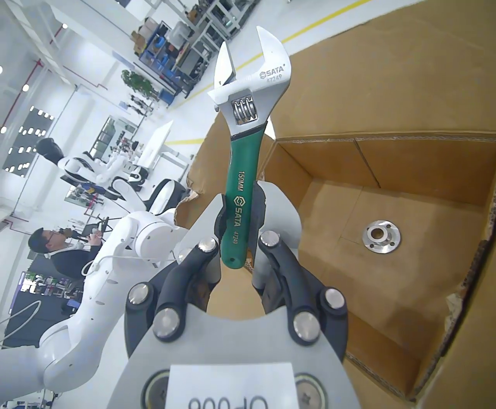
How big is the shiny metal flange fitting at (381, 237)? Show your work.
Actual size ~ 5.7 cm
Opposite edges: (381, 220), (381, 253)
Size in the image = 253 - 220 = 33 px
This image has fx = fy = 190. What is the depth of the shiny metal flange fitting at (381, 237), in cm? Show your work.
Distance = focal length * actual size / size in the image = 190 * 5.7 / 33 = 32.8 cm
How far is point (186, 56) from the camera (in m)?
4.186
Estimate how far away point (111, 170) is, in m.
1.690
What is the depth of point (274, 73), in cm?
10.6
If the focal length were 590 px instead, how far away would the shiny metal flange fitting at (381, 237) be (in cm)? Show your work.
Distance = focal length * actual size / size in the image = 590 * 5.7 / 33 = 101.9 cm
